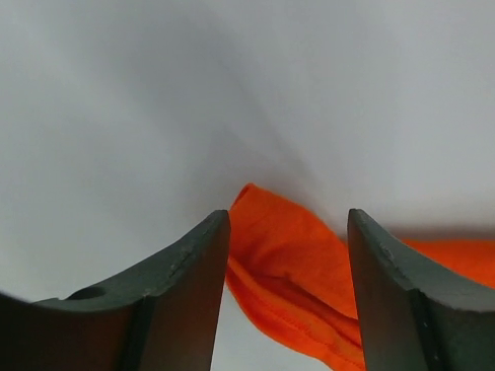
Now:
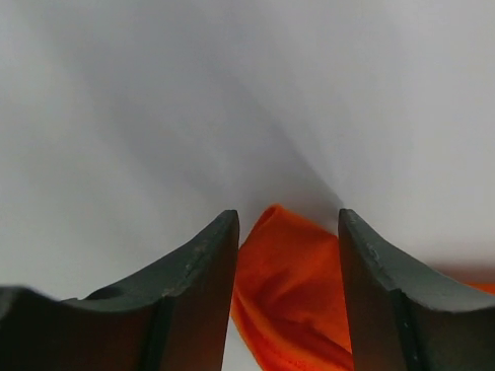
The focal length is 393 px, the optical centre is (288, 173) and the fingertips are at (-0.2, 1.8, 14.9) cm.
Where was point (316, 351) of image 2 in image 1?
[295, 301]
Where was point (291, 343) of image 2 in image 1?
[273, 295]
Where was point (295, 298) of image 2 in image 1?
[276, 258]
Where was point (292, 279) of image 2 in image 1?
[273, 238]
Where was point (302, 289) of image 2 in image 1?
[281, 246]
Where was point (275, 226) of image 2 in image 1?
[251, 201]
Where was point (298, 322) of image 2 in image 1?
[279, 277]
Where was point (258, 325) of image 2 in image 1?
[243, 280]
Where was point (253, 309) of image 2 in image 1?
[238, 267]
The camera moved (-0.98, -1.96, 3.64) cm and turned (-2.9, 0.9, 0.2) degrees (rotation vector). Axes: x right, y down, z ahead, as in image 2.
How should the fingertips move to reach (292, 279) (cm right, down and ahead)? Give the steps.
Same point in image 1: (273, 238)
Lens distortion: small
Corrected for the turn = (273, 238) rotated by (2.9, -0.9, -0.2) degrees = (267, 218)
Disparity in y = 218 − 279 = -61 px
Pixels from centre = 218 − 173 = 45 px
Depth = (focal length × move down − pixels from centre × move ahead) / disparity = (393 × (-1.96) − 45 × 3.64) / (-61) = (-770.28 − 163.8) / (-61) = -934.08 / (-61) = 15.3 cm
Right of the camera = (x − centre x) × depth / focal length = (292 − 288) × 15.3 / 393 = 0.2 cm
Down from the camera = (y − centre y) × depth / focal length = (279 − 173) × 15.3 / 393 = 4.1 cm
From the fingertips = (right, down, depth) − fingertips = (0.2, 4.1, 15.3) − (-0.2, 1.8, 14.9) = (0.4, 2.3, 0.4) cm
If I closed now, would that point be between the fingertips? maybe
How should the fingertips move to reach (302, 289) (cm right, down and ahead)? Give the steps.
Same point in image 1: (281, 246)
Lens distortion: small
Corrected for the turn = (281, 246) rotated by (2.9, -0.9, -0.2) degrees = (275, 226)
Disparity in y = 226 − 289 = -63 px
Pixels from centre = 226 − 173 = 53 px
Depth = (focal length × move down − pixels from centre × move ahead) / disparity = (393 × (-1.96) − 53 × 3.64) / (-63) = (-770.28 − 192.92) / (-63) = -963.2 / (-63) = 15.3 cm
Right of the camera = (x − centre x) × depth / focal length = (302 − 288) × 15.3 / 393 = 0.5 cm
Down from the camera = (y − centre y) × depth / focal length = (289 − 173) × 15.3 / 393 = 4.5 cm
From the fingertips = (right, down, depth) − fingertips = (0.5, 4.5, 15.3) − (-0.2, 1.8, 14.9) = (0.7, 2.7, 0.4) cm
If I closed now, would that point be between the fingertips? no
